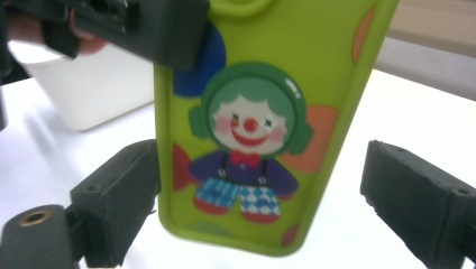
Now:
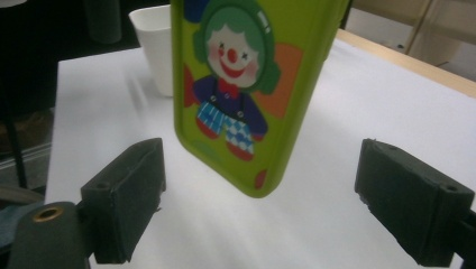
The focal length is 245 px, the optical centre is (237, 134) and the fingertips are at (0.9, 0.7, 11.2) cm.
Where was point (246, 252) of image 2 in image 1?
out of view
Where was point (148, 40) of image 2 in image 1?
[40, 72]
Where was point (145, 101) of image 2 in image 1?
[53, 140]
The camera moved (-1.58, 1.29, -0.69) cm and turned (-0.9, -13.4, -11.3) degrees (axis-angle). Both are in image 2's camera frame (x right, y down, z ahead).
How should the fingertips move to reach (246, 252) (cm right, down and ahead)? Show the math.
Match in image 1: out of view, so can't triangulate
Depth by eye ≈ 18.2 cm
Right of the camera ≈ 0.6 cm
Down from the camera ≈ 8.9 cm
From the fingertips = (right, down, depth) - fingertips = (0.6, 8.9, 18.2) - (0.9, 0.7, 11.2) = (-0.3, 8.2, 7.0) cm
Between the fingers? no
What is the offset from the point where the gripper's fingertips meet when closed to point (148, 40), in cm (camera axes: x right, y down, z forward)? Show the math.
Match in image 1: (40, 72)
Lens distortion: small, but the point shifts too little to triangulate reliably
Depth by eye ≈ 28.1 cm
Right of the camera = (x - centre x) · depth / focal length = (148 - 237) · 28.1 / 245 = -10.2 cm
Down from the camera = (y - centre y) · depth / focal length = (40 - 134) · 28.1 / 245 = -10.8 cm
From the fingertips = (right, down, depth) - fingertips = (-10.2, -10.8, 28.1) - (0.9, 0.7, 11.2) = (-11.1, -11.5, 16.9) cm
Between the fingers? no
